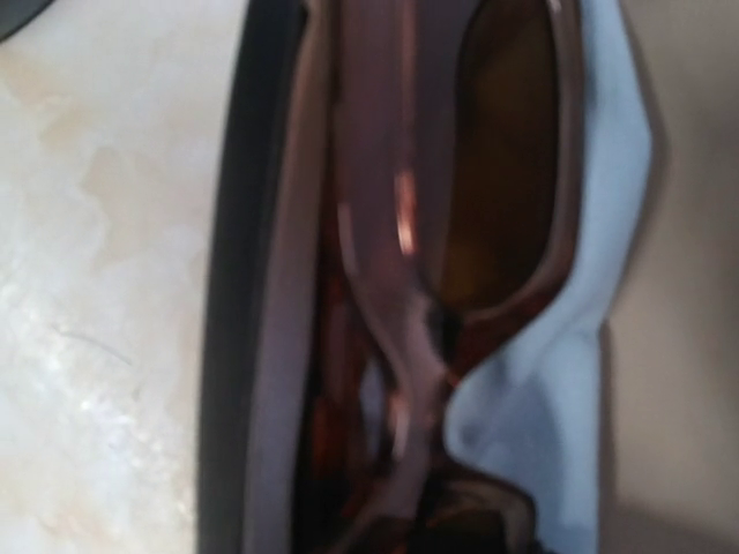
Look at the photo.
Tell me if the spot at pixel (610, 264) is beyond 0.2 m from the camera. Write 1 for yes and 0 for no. 0
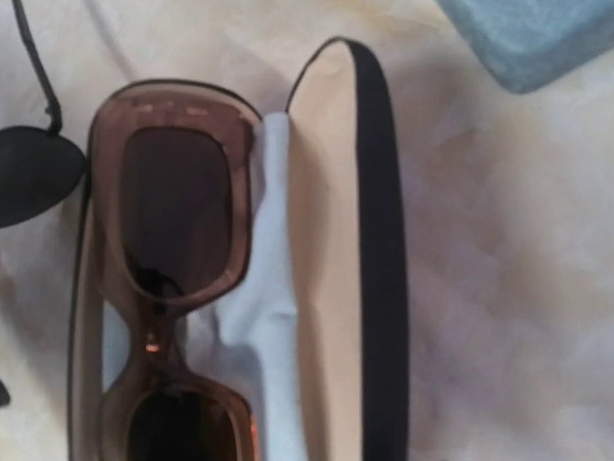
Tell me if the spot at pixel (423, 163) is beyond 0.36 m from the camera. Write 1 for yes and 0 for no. 0
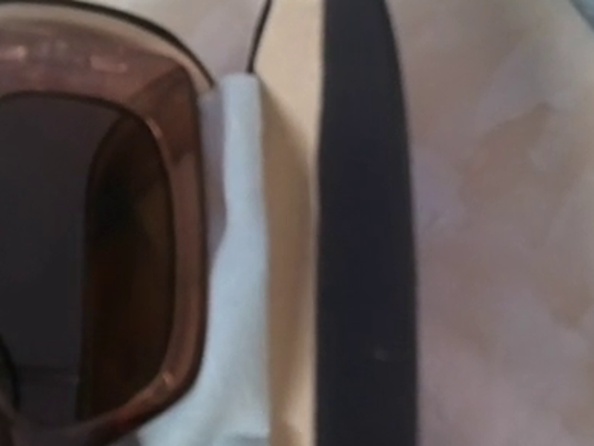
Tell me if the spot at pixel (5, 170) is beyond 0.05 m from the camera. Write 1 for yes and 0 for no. 1
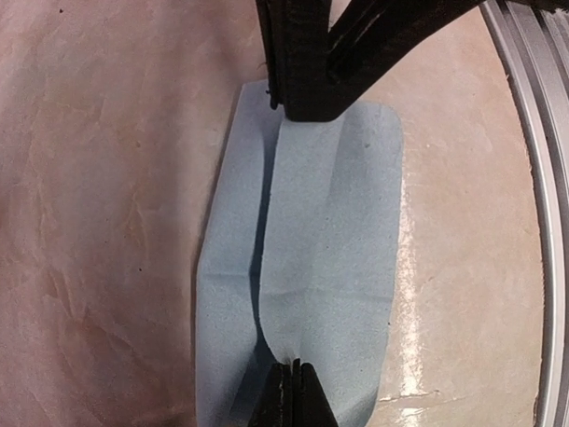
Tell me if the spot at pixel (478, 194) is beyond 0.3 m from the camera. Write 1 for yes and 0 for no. 0
